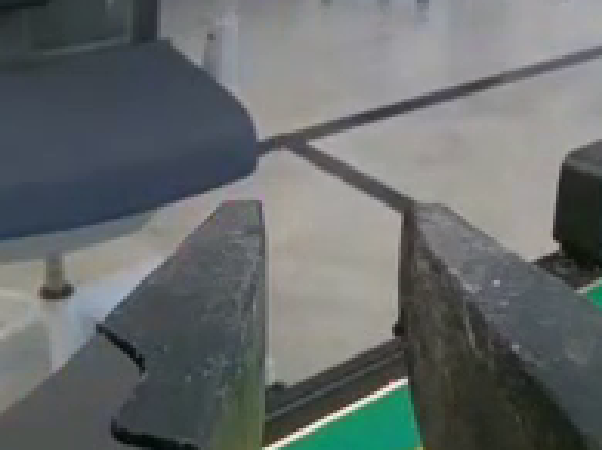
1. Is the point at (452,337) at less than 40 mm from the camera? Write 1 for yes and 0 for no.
0
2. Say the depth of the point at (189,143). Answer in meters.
That's 1.119 m.
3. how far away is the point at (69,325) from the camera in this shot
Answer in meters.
It's roughly 1.684 m from the lens.
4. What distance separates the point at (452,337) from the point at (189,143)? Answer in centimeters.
approx 104.5 cm
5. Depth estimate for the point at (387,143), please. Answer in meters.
I'd say 2.704 m.
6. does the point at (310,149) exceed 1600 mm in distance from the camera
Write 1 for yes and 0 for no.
1
